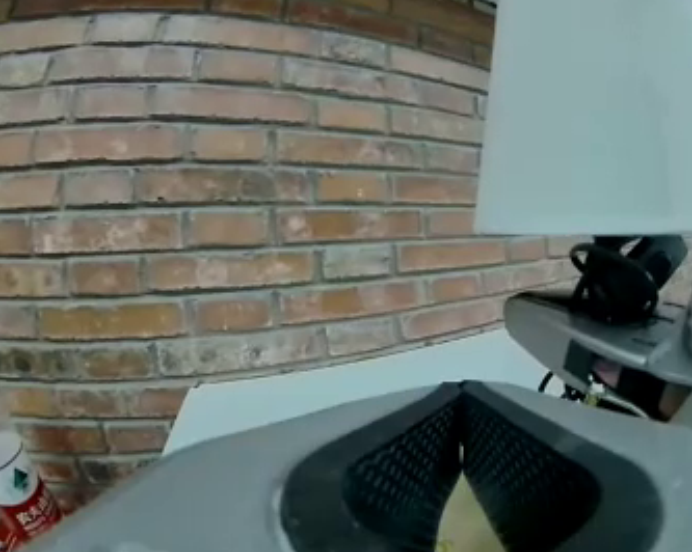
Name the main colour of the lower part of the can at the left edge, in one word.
Red

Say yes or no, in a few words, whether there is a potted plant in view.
No, no potted plant visible.

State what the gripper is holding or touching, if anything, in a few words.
Something pale yellowish, partly hidden

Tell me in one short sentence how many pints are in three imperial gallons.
There are 24 pints in three imperial gallons.

Give me the range from the camera to point column 389, row 21. (in inches) No need to be exact.
18

